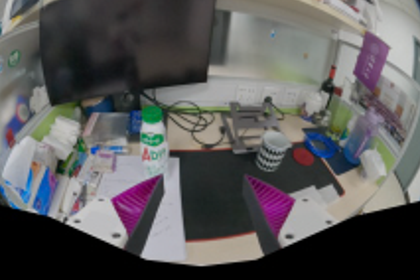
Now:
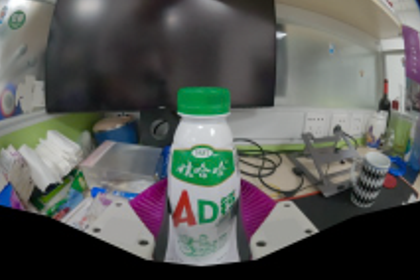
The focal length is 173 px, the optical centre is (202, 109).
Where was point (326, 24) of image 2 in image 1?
[272, 13]
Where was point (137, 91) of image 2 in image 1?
[110, 83]
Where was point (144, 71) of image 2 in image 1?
[113, 70]
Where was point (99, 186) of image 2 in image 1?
[94, 145]
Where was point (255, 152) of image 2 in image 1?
[194, 111]
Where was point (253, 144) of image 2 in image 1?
[193, 106]
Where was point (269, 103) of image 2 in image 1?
[203, 80]
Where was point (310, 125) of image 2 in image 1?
[241, 94]
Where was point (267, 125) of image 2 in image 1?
[205, 92]
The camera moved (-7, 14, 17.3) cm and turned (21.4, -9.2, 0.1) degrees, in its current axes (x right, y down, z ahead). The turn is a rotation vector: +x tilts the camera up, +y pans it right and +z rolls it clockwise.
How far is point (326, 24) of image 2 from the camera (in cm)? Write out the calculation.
Match in image 1: (272, 13)
Lens distortion: too large to triangulate
Estimated depth ≈ 41.8 cm
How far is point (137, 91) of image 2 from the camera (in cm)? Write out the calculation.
Match in image 1: (110, 83)
Lens distortion: too large to triangulate
Estimated depth ≈ 32.3 cm
